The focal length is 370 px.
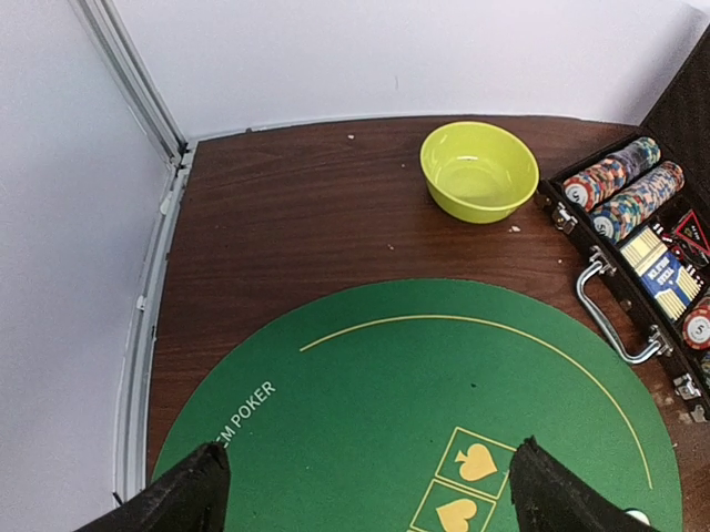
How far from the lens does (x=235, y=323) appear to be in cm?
32.3

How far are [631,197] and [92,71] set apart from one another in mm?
582

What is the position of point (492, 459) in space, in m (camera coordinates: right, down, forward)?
(0.099, 0.143, 0.258)

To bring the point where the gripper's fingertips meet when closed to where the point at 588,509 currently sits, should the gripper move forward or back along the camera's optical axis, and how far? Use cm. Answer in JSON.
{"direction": "back", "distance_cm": 3.8}

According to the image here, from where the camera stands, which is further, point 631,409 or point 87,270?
point 87,270

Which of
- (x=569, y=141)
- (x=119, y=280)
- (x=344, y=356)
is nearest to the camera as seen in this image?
(x=344, y=356)

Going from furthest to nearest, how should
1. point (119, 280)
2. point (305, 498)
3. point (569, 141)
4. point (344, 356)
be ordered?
point (569, 141) > point (119, 280) > point (344, 356) > point (305, 498)

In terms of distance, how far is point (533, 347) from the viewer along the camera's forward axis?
295mm

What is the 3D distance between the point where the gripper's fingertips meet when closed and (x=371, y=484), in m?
0.19

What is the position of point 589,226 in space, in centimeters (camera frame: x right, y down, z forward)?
(21.3, -4.8, 31.0)

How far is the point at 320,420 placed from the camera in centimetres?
28.0

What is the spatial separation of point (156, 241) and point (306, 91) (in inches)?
10.36

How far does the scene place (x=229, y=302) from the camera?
0.33 meters

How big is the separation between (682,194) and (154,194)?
68.0 cm

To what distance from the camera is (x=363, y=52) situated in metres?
0.37

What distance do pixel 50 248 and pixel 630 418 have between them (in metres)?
0.54

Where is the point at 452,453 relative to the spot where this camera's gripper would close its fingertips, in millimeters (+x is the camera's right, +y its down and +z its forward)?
(66, 85, 169)

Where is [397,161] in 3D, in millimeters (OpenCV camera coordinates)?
(35, -127, 397)

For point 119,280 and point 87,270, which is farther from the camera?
point 119,280

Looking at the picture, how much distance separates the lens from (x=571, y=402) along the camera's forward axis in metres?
0.27

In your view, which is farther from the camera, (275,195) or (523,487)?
(275,195)

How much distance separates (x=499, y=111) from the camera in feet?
1.44

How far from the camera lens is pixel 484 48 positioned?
0.36 m

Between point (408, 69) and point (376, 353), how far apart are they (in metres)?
0.32

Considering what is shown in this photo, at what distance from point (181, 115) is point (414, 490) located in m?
0.50

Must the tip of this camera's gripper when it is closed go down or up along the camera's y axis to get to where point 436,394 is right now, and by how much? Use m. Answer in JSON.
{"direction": "down", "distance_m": 0.041}

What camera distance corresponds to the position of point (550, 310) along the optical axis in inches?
12.13
